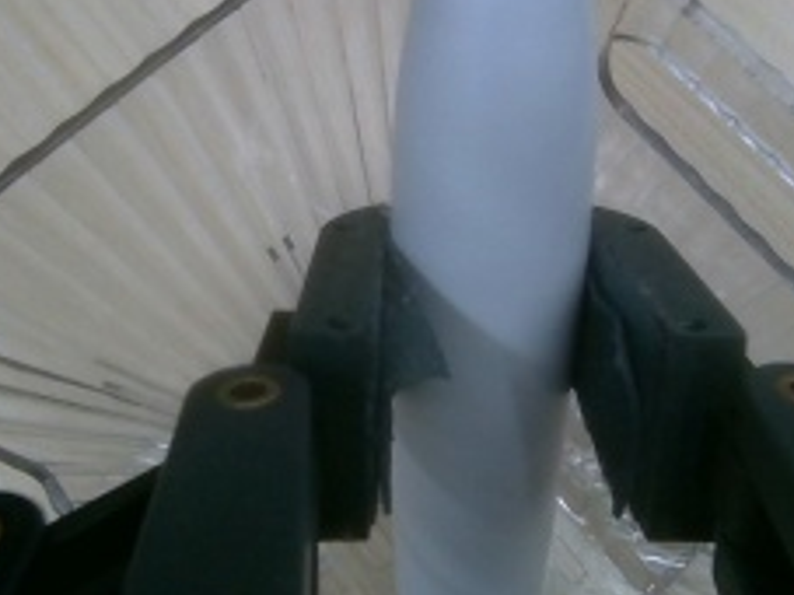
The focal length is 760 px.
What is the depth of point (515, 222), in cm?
8.2
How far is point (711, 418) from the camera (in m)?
0.07
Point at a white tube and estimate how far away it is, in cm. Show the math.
Pixel: (498, 96)
Endpoints: (392, 211), (588, 221)
Size in pixels = √((588 - 392)² + (221 - 211)²) = 196 px
Actual size ≈ 2.2 cm
Depth = focal length · actual size / size in pixels = 760 · 2.2 / 196 = 8.5 cm
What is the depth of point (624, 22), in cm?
21.3
